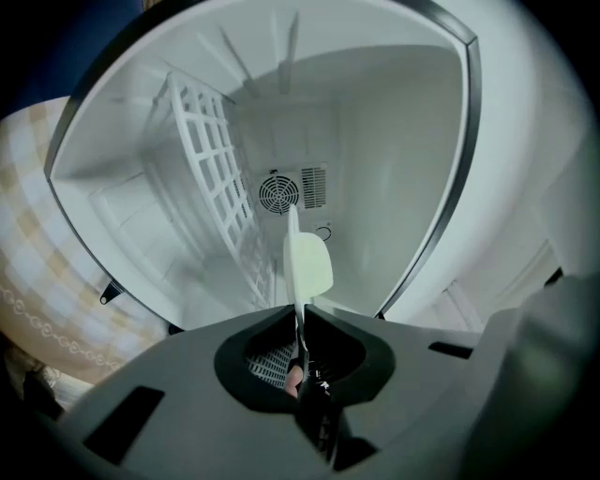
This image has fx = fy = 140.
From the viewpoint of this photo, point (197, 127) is 0.092 meters away.
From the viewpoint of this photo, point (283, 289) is 0.307 meters away.
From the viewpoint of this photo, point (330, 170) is 0.254 meters away.
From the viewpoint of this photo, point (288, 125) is 0.199 meters away.
